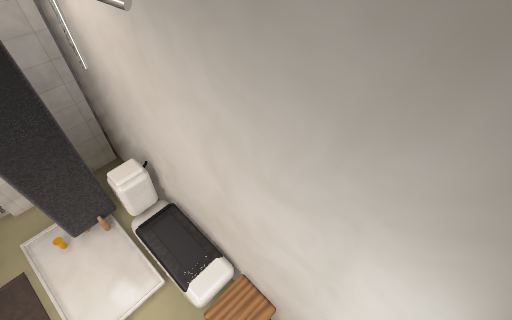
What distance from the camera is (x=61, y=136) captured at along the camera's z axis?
5.793ft

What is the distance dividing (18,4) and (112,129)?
1.10m

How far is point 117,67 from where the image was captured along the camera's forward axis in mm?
1480

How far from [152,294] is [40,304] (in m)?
0.88

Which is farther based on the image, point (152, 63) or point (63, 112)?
point (63, 112)

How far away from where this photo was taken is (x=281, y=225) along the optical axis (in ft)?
3.71

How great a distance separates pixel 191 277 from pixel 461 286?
174.4cm

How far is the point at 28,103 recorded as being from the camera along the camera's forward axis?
1.51 metres

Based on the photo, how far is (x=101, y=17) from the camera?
124.8cm

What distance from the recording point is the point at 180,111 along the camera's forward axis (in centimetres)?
121.1

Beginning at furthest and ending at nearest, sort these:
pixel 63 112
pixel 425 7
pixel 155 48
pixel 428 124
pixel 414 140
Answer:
pixel 63 112 → pixel 155 48 → pixel 414 140 → pixel 428 124 → pixel 425 7

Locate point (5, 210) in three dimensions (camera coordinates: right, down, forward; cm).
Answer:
(-233.6, 47.1, 253.2)

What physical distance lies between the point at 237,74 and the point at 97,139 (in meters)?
2.59

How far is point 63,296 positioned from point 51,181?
105.6cm

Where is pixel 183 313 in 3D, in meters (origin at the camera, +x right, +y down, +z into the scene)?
(-0.612, 1.295, 2.290)

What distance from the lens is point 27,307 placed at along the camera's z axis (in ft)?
7.24

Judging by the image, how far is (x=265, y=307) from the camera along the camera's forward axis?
76.48 inches

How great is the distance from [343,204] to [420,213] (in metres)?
0.21

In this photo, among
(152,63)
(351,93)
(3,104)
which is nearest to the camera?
(351,93)

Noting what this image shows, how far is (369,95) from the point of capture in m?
0.53

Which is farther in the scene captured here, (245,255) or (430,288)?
(245,255)

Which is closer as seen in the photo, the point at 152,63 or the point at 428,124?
the point at 428,124

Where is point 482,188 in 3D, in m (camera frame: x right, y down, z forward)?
(0.395, 0.050, 0.474)
